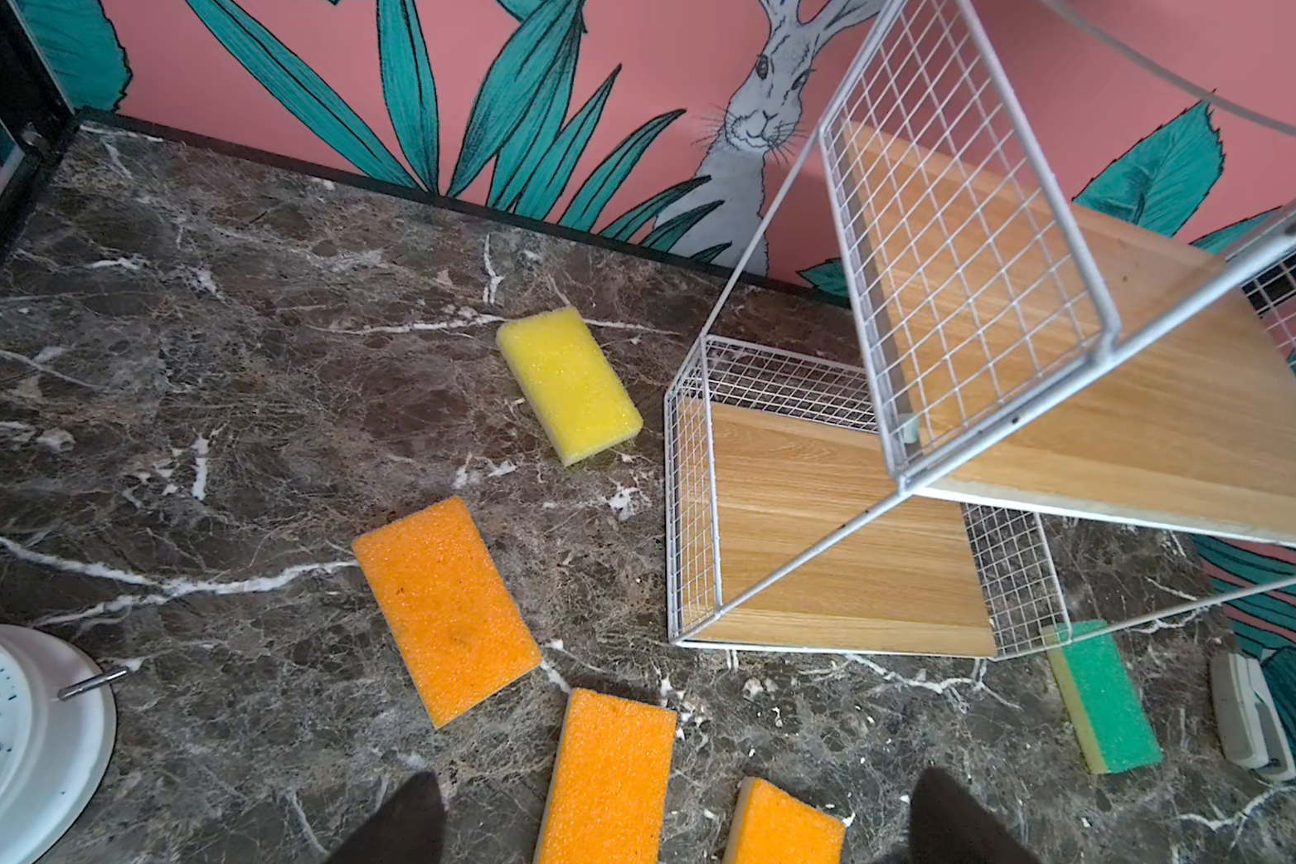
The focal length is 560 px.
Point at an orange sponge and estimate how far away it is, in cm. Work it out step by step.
Location: (459, 630)
Endpoints: (405, 517), (489, 694)
Span in pixels = √((489 − 405)² + (694 − 517)²) = 196 px
True span ≈ 11.5 cm
Depth = focal length × true span ÷ span in pixels = 560 × 11.5 ÷ 196 = 32.9 cm
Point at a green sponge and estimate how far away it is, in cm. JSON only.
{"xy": [1117, 740], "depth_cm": 48.1}
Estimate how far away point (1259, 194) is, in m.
0.59
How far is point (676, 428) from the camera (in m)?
0.47
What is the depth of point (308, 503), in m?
0.35
